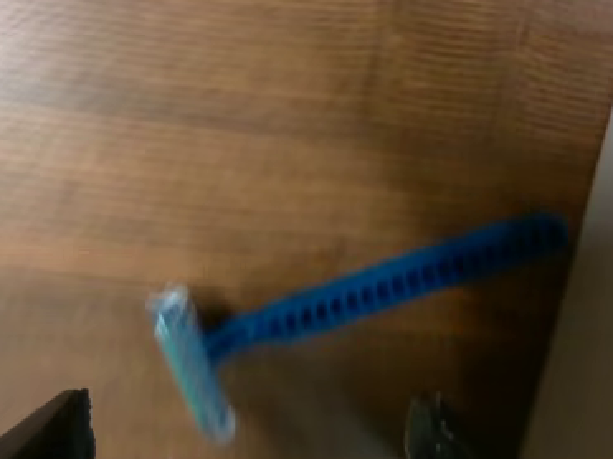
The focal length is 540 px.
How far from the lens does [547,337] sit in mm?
171

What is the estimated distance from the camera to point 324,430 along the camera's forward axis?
0.549 feet

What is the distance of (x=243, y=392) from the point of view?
160mm

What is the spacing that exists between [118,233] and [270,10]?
0.07 metres

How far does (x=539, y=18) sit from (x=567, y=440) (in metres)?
0.12

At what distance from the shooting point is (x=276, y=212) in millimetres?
148

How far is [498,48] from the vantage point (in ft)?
0.48

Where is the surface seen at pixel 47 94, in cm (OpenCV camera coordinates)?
(-6.7, -3.5, 13.1)

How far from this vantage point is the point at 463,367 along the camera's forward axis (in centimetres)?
17.0

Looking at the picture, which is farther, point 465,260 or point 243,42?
point 465,260

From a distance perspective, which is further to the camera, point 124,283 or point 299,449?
point 299,449

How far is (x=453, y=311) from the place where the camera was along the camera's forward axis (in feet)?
0.54

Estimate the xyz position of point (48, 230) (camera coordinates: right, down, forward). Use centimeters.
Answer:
(-7.0, 0.0, 13.9)

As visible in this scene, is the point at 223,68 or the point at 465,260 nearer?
the point at 223,68

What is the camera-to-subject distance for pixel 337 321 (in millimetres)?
159

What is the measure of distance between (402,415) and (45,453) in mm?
121

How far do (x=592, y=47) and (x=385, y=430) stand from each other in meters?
0.12

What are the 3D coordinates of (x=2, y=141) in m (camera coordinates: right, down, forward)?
(-0.079, -0.023, 0.132)

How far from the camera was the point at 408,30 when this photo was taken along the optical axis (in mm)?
142

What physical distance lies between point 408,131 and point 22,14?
104mm

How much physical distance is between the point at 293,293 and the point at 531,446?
0.09 metres
